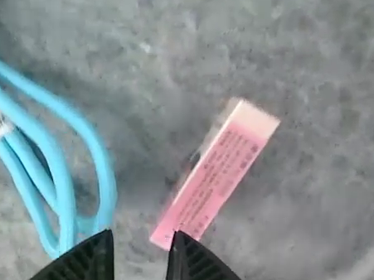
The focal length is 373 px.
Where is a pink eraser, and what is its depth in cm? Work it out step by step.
Pixel: (217, 180)
Endpoints: (164, 249), (256, 106)
Apparent size = sqrt((256 - 164)^2 + (249 - 106)^2) = 170 px
Physical size: about 6.1 cm
Depth = focal length * physical size / apparent size = 373 * 6.1 / 170 = 13.4 cm
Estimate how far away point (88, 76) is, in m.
0.13
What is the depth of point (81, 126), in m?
0.13
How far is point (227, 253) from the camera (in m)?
0.15
